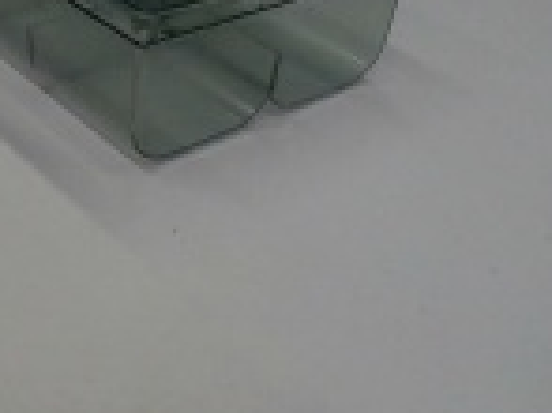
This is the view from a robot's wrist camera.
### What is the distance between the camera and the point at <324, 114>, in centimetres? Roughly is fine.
Around 31 cm.

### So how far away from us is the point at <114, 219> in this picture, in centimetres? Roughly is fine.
I'd say 24 cm.

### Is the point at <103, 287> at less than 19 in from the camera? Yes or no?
yes

